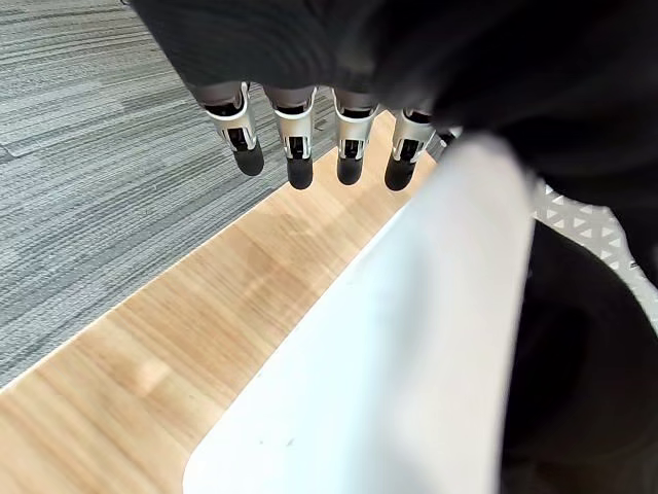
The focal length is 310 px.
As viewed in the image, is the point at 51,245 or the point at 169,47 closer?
the point at 169,47

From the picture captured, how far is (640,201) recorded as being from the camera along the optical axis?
2.04 inches

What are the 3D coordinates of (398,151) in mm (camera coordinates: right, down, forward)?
(25, -42, 122)

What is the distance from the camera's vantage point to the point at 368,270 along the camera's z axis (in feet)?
0.25

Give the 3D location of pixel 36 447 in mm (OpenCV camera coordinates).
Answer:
(-116, 74, 116)

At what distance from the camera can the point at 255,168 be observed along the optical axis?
184mm

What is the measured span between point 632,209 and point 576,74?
0.137 feet

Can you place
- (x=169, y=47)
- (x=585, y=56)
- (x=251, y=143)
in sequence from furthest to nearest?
(x=251, y=143)
(x=169, y=47)
(x=585, y=56)

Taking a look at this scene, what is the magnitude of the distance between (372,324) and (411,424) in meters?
0.02

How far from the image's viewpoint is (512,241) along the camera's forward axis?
0.201 ft

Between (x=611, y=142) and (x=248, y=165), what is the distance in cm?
16.3

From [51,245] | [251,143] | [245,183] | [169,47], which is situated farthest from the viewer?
[245,183]

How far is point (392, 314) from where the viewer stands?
0.06 meters

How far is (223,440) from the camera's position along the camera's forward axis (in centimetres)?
12.8

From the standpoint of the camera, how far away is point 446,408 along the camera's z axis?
5.4 cm

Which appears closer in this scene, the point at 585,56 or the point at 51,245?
the point at 585,56

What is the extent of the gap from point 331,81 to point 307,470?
8.2 centimetres

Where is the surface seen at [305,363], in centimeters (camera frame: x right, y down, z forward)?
(-1.0, 3.4, 9.8)

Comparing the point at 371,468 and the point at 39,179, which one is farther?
the point at 39,179

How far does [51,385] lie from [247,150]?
13.5 cm

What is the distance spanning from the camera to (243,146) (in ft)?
0.51

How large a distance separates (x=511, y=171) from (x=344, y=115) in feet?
0.28

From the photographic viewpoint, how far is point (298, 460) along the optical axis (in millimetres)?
68
